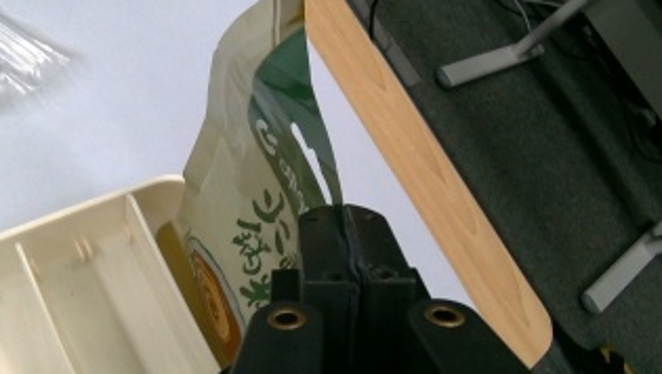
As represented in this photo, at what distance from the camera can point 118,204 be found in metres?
0.21

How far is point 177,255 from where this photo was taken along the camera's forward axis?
0.23m

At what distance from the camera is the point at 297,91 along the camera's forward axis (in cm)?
11.7

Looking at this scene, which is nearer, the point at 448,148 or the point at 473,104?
the point at 448,148

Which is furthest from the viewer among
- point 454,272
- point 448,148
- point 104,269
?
point 448,148

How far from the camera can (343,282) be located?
0.257ft

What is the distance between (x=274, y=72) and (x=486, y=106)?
146.5 centimetres

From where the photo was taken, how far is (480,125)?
1440mm

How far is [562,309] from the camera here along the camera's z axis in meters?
1.31

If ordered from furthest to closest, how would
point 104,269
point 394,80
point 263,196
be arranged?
1. point 394,80
2. point 104,269
3. point 263,196

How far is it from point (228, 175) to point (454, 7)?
1607 mm

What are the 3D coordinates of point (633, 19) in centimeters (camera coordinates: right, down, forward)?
(83.3, -46.0, 134.2)

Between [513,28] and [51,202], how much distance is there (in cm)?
175.4

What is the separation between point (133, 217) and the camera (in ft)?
0.71

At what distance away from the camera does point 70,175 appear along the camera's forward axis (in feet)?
0.81

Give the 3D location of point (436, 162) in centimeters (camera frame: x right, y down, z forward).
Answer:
(8.7, -2.0, 39.0)

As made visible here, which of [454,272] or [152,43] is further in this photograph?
[454,272]

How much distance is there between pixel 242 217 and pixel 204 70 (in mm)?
172

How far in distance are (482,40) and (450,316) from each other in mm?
1673

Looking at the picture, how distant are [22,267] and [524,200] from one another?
139.5cm

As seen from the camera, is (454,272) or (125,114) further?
(454,272)

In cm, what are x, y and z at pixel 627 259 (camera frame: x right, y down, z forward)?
(90.7, 22.5, 144.9)

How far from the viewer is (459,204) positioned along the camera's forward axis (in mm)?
384
